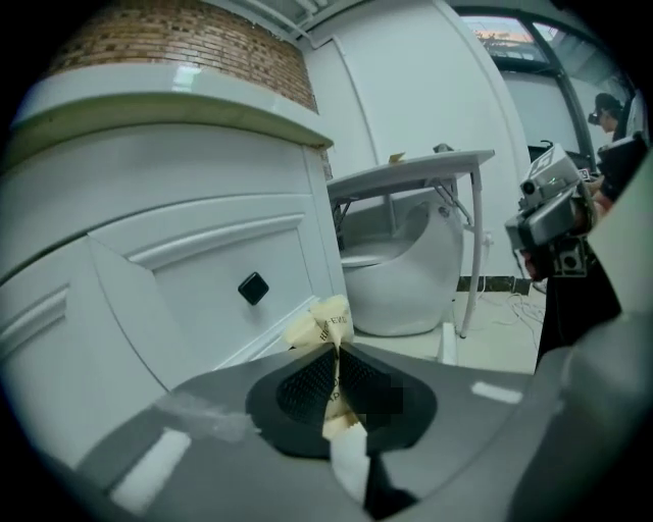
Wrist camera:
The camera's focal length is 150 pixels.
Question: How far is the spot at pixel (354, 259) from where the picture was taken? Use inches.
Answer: 24.2

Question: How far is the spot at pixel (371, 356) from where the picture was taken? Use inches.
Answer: 3.3

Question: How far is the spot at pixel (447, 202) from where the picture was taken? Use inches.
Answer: 20.3

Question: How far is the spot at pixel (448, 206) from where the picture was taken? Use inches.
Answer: 19.8

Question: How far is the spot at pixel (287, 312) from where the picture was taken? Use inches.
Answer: 8.1

